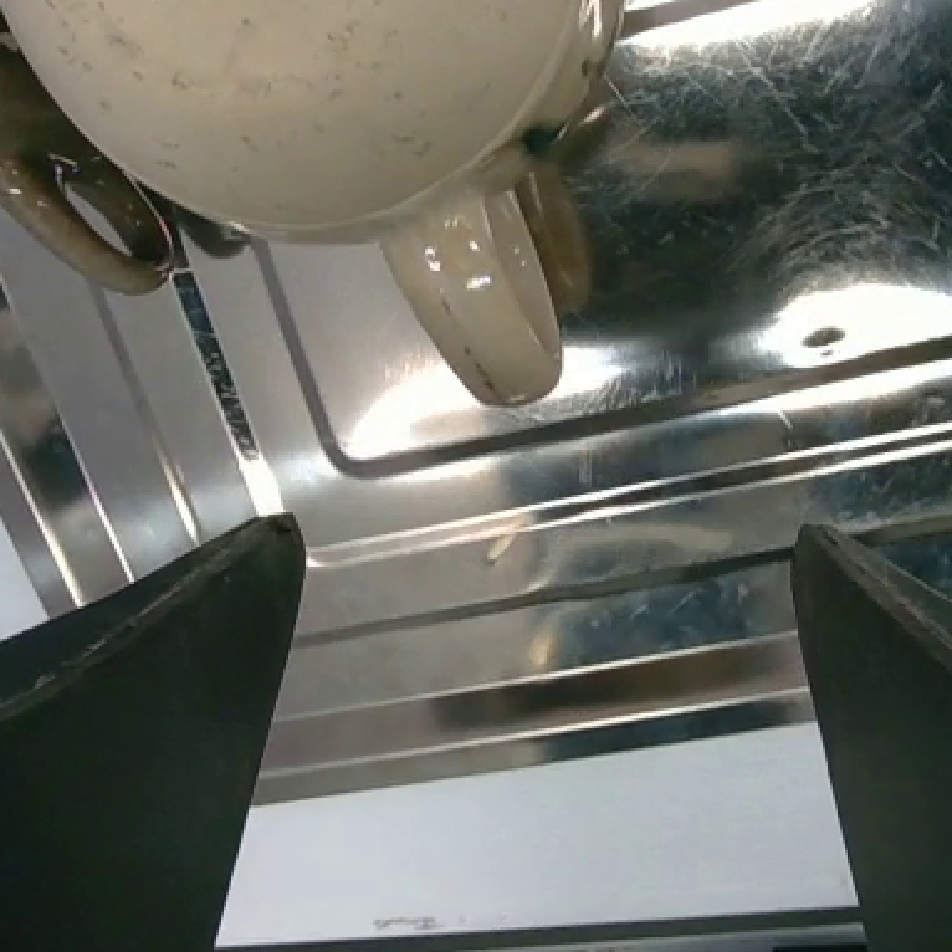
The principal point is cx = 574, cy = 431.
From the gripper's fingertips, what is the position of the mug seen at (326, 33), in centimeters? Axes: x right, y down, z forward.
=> [-2.8, -7.1, -1.8]
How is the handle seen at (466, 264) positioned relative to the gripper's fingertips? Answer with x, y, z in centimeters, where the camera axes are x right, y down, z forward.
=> [-1.3, -4.5, 1.4]
